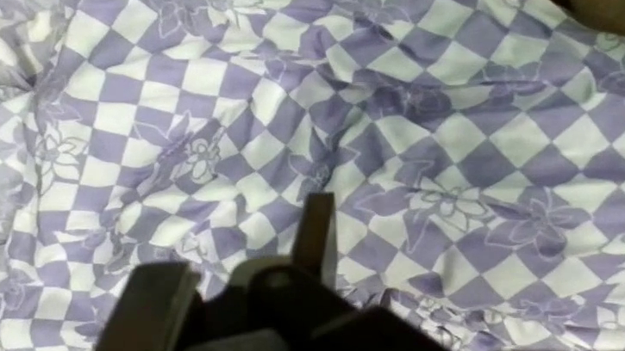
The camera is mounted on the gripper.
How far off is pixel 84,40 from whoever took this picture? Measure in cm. roughly 27.5 centimeters
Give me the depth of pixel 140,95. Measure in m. roughly 0.272 meters
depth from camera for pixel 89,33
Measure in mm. roughly 274 millimeters
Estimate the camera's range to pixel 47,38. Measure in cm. roughly 31.0 centimeters
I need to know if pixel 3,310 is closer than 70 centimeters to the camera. yes
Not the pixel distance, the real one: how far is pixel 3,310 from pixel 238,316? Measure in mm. roughly 270 millimeters
